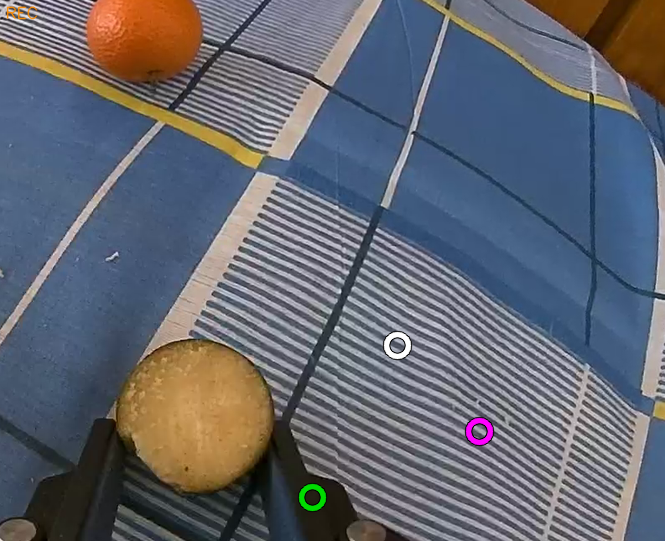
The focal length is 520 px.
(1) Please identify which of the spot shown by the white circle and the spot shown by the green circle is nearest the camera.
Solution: the spot shown by the green circle
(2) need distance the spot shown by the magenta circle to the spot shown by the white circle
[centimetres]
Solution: 3.6 cm
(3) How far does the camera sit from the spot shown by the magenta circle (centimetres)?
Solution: 14.5 cm
